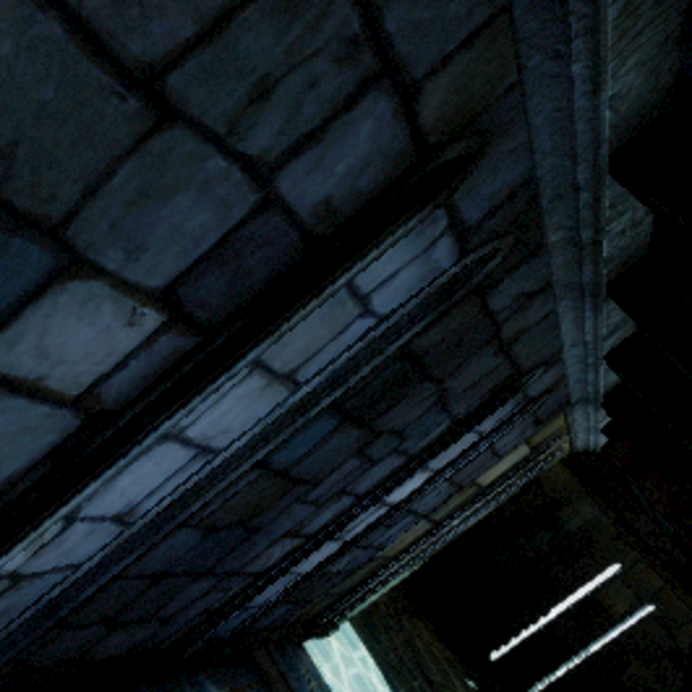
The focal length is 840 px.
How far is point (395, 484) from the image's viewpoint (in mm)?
6479

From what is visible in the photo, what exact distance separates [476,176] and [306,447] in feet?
6.16

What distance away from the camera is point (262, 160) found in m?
2.19

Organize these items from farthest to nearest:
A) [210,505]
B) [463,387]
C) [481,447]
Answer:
[481,447], [463,387], [210,505]

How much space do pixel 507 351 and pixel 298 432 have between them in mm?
1798

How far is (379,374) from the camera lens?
4.24 m

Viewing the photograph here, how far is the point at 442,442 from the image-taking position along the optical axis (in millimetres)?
6447

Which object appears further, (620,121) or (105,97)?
(620,121)

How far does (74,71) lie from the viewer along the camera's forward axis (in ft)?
5.06

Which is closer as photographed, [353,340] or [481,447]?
[353,340]

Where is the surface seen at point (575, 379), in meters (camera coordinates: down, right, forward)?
(0.24, 1.83, 7.43)

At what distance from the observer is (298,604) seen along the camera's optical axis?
322 inches

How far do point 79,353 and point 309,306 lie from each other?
95cm

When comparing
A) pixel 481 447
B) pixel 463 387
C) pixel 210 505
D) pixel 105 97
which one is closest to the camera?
pixel 105 97

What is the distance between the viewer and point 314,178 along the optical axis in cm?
241

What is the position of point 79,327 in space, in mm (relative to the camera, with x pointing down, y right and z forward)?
(-52, -745, 2247)

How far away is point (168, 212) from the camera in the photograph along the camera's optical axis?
2102mm

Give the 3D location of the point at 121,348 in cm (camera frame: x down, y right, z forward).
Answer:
(1, -69, 248)

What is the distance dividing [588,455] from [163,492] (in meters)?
10.9

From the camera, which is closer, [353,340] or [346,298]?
[346,298]

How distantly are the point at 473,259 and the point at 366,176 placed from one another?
4.45 ft

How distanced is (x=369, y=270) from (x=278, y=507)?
2271mm

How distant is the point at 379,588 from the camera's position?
1087cm
